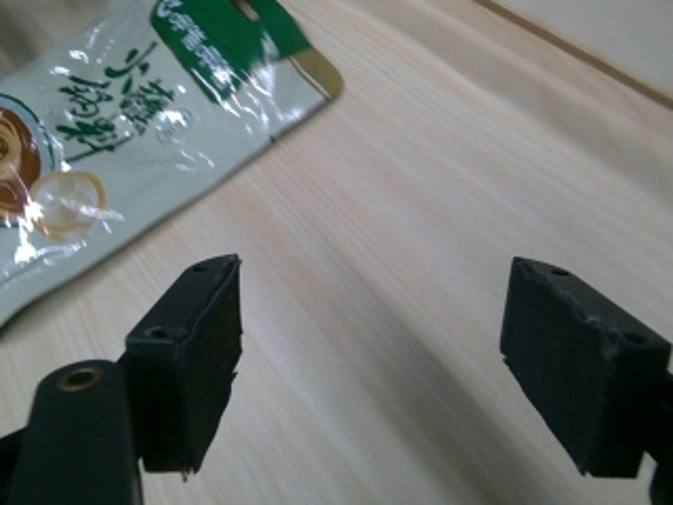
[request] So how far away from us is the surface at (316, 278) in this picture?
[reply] The surface at (316, 278) sits about 6.3 inches away.
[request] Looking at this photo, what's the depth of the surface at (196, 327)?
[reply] Somewhere near 2.8 inches.
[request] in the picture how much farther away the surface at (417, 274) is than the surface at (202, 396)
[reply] Roughly 3.1 inches farther from the camera.
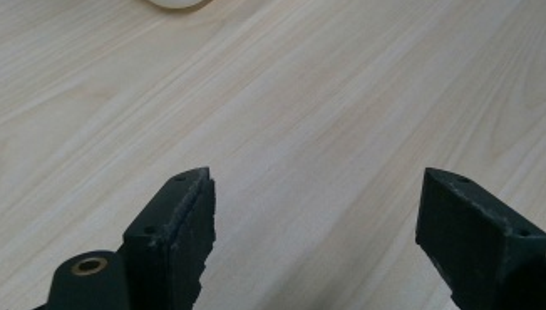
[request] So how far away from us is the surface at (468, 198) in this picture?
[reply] The surface at (468, 198) sits about 3.1 inches away.
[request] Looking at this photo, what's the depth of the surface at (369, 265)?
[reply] Somewhere near 5.7 inches.
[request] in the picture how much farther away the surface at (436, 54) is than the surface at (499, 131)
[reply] Roughly 1.2 inches farther from the camera.
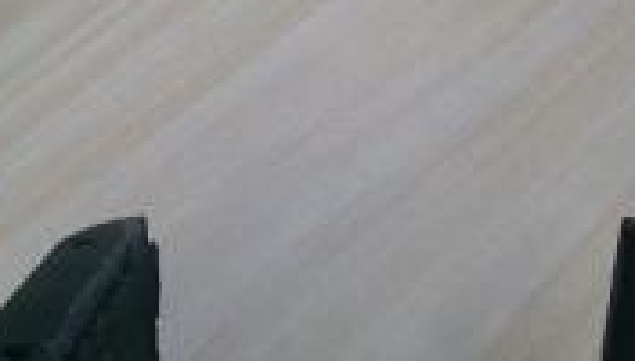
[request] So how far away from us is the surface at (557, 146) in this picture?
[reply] The surface at (557, 146) sits about 6.8 inches away.
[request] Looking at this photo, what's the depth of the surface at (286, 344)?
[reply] Somewhere near 5.8 inches.
